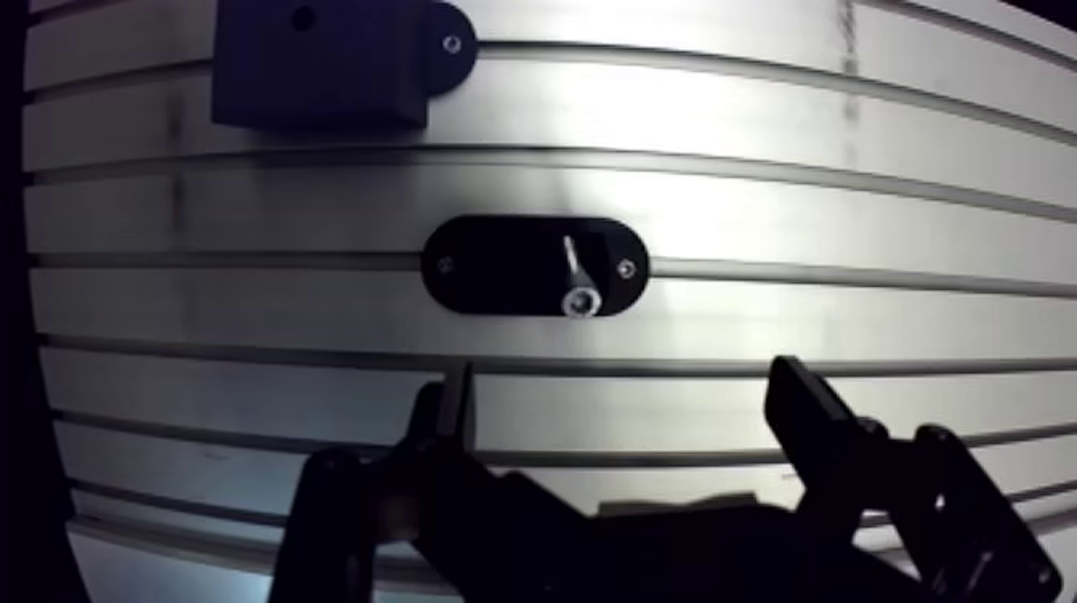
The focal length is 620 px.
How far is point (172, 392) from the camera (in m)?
0.305
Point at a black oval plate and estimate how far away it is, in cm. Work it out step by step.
Position in the image: (496, 265)
Edge pixels: (420, 263), (649, 268)
Apparent size = √((649 - 420)² + (268 - 263)²) = 229 px
Real size ≈ 10.4 cm
Distance = focal length × real size / apparent size = 620 × 10.4 / 229 = 28.2 cm
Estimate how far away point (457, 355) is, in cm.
29.9
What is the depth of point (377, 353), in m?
0.298
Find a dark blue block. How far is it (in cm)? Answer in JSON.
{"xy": [321, 66], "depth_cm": 20.2}
